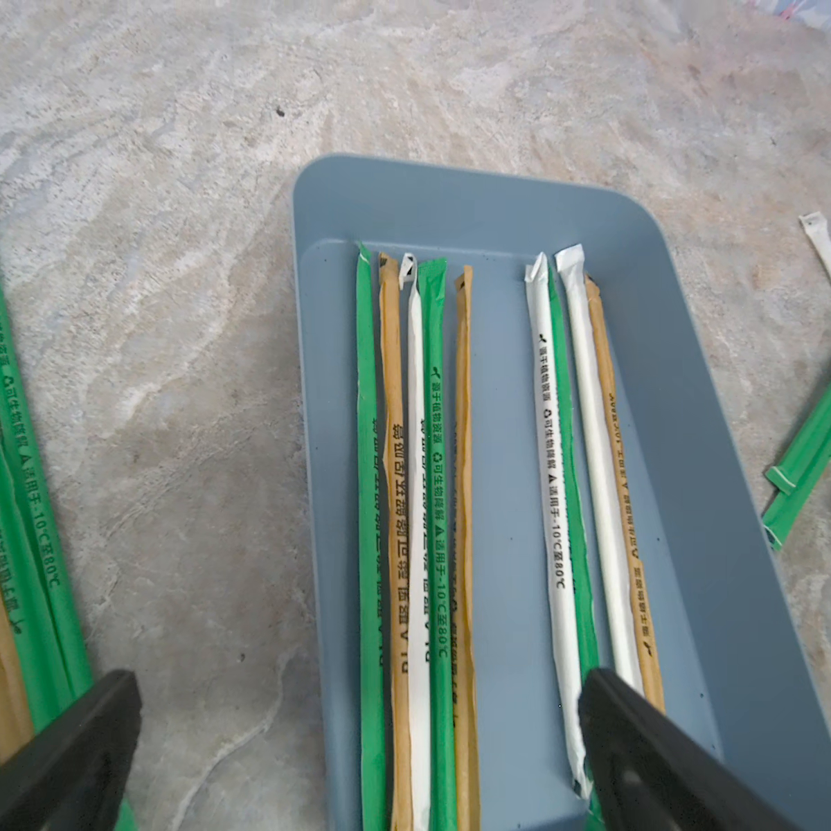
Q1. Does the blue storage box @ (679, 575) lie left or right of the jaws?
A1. right

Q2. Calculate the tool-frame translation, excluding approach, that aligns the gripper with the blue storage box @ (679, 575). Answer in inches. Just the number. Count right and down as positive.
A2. [5.7, 2.7]

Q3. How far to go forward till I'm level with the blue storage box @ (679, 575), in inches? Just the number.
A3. 3.9

